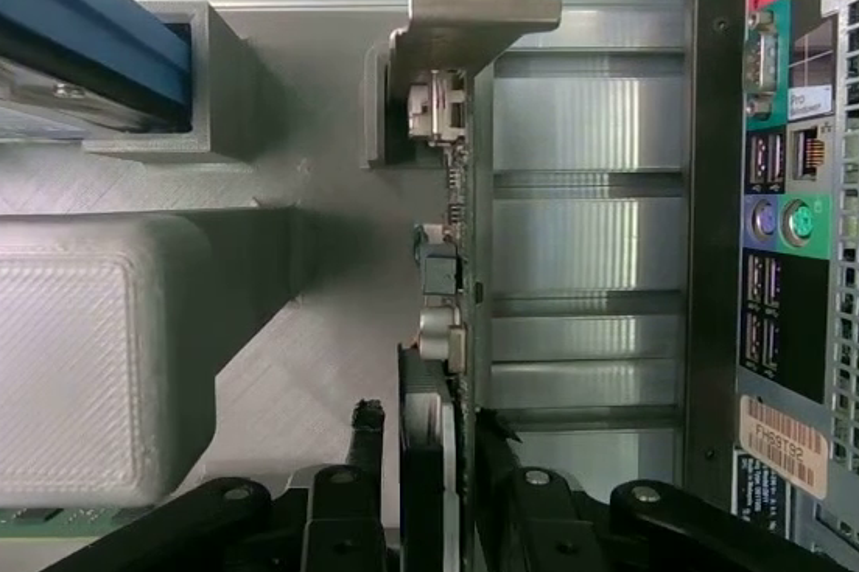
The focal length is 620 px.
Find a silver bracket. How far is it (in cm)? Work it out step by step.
Position in the image: (470, 8)
Edges: (409, 9), (560, 17)
Span in pixels = sqrt((560 - 409)**2 + (17 - 9)**2) = 151 px
Actual span ~ 1.9 cm
Distance from the camera = focal length * actual span / span in pixels = 620 * 1.9 / 151 = 7.8 cm
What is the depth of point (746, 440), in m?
0.19
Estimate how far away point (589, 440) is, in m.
0.21
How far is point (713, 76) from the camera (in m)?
0.18
